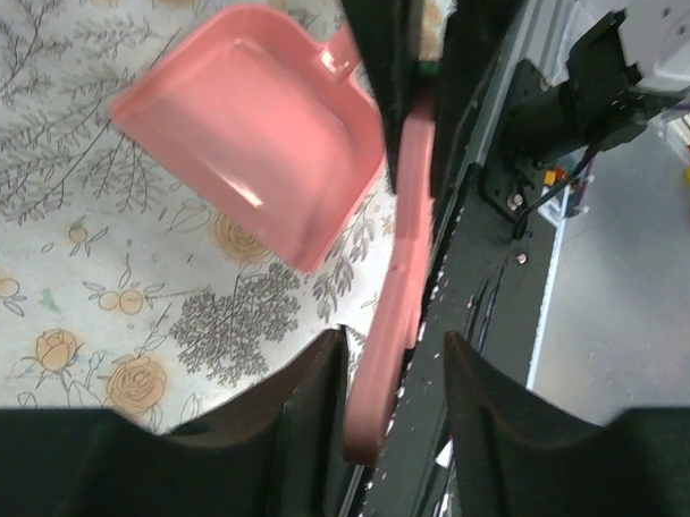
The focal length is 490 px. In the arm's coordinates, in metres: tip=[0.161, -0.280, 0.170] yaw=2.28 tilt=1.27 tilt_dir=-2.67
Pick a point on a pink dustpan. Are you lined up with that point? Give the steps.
Pink dustpan: at (258, 123)
Going straight down, the gripper lands at: (392, 335)
Gap right in the image ≈ 0.003 m
Gap up in the image ≈ 0.166 m
Image right, in the arm's axes = (cos(yaw), sin(yaw)) = (cos(2.28), sin(2.28)) = (-0.651, 0.759)
Image up, in the arm's axes = (-sin(yaw), cos(yaw)) = (-0.759, -0.651)
Move = gap right × image right + gap up × image up = 0.003 × (-0.651, 0.759) + 0.166 × (-0.759, -0.651) = (-0.128, -0.106) m
Target = tip + move = (0.161, -0.280) + (-0.128, -0.106) = (0.033, -0.386) m
Distance to move = √((-0.128)² + (-0.106)²) = 0.166 m
Lined up (within 0.02 m)? 0.166 ≥ 0.02, so no
